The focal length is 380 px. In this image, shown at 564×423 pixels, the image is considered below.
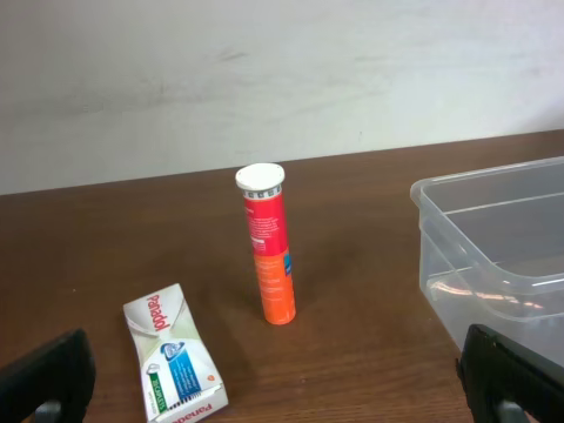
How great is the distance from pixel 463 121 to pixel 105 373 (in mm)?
605

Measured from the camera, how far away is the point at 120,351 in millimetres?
319

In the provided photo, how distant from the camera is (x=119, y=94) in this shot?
0.576 meters

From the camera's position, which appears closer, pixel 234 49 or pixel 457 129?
pixel 234 49

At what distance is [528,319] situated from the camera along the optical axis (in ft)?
0.710

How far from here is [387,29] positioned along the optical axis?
545 mm

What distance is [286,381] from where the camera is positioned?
0.278m

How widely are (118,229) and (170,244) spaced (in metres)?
0.095

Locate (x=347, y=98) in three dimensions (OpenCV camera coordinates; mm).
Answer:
(101, -176, 593)

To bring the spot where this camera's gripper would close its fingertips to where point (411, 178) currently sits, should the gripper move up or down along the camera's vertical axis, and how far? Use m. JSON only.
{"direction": "up", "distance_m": 0.081}

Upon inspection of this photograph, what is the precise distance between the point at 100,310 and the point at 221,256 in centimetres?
13.0

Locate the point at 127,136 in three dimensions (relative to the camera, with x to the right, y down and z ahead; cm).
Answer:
(-24.8, -12.0, 60.9)

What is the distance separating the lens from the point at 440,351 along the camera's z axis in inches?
11.29

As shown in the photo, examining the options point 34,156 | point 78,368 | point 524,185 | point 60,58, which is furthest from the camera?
point 34,156

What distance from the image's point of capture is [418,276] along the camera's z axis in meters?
0.360

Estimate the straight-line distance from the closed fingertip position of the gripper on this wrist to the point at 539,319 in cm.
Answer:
19.4

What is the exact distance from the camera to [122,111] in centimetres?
58.9

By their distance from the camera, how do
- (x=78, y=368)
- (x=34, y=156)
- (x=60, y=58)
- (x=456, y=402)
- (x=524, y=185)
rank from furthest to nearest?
1. (x=34, y=156)
2. (x=60, y=58)
3. (x=524, y=185)
4. (x=456, y=402)
5. (x=78, y=368)

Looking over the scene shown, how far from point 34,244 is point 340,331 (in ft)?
1.347

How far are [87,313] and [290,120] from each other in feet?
1.308

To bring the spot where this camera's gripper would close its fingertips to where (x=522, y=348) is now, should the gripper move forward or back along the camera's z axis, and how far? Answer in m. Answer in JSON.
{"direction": "back", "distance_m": 0.017}

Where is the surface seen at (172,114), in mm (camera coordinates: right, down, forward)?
(-172, -151, 595)

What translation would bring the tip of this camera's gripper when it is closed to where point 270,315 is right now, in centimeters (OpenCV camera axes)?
(-0.8, 5.4, 22.9)

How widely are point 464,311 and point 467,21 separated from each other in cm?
46.3

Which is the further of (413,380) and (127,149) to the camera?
(127,149)

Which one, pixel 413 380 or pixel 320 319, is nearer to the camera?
pixel 413 380

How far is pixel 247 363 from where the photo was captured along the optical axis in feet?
0.972
